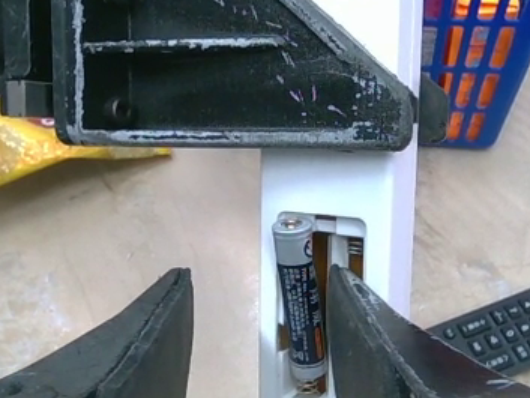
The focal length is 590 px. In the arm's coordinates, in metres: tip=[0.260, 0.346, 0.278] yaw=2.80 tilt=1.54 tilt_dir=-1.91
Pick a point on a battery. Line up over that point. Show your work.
Battery: at (293, 230)
Going straight down, the gripper lands at: (258, 280)
Offset right in the image ≈ 0.010 m
Offset up in the image ≈ 0.004 m
Image right, in the arm's axes = (cos(yaw), sin(yaw)) = (cos(2.80), sin(2.80)) = (-0.942, 0.335)
Image up, in the arm's axes = (-sin(yaw), cos(yaw)) = (-0.335, -0.942)
Move = offset right * image right + offset up * image up = 0.010 * (-0.942, 0.335) + 0.004 * (-0.335, -0.942) = (-0.011, 0.000) m
Goal = tip + move = (0.260, 0.346) + (-0.011, 0.000) = (0.249, 0.346) m
Length of the move = sqrt((-0.011)^2 + 0.000^2) = 0.011 m
Lined up already (within 0.02 m)? 0.011 < 0.02, so yes
